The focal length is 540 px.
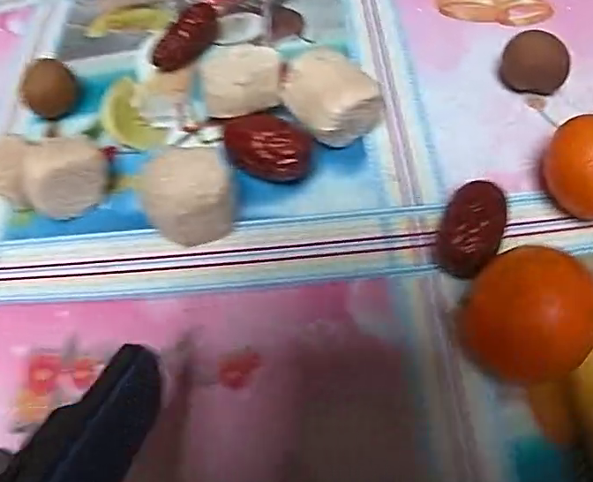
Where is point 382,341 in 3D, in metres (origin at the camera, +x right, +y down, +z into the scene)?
(0.022, 0.027, 0.141)

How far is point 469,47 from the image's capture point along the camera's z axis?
0.20m

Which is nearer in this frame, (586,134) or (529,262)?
(529,262)

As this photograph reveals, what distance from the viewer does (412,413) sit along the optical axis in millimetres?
130

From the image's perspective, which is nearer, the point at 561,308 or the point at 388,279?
the point at 561,308

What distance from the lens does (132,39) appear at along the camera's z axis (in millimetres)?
206

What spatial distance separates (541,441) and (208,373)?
0.09m

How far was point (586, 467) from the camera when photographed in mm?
118

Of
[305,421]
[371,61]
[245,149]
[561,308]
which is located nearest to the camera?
[561,308]

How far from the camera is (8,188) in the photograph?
0.526 ft

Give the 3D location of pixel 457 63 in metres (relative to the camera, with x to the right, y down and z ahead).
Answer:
(0.060, -0.067, 0.191)

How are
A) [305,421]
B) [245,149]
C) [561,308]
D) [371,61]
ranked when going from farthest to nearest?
[371,61]
[245,149]
[305,421]
[561,308]

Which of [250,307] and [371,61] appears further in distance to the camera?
[371,61]

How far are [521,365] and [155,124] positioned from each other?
0.458 ft

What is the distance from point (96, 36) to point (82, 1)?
32 mm

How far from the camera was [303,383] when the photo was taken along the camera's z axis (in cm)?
13.6

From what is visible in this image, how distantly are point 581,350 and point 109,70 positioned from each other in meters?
0.19

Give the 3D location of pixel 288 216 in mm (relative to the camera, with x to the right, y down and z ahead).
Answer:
(-3, -7, 161)

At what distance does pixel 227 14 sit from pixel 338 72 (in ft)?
0.26

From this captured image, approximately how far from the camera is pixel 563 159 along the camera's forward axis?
5.66 inches

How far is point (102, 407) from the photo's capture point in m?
0.09

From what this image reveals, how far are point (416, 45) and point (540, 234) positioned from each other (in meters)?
0.09

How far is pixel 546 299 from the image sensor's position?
11.2 centimetres
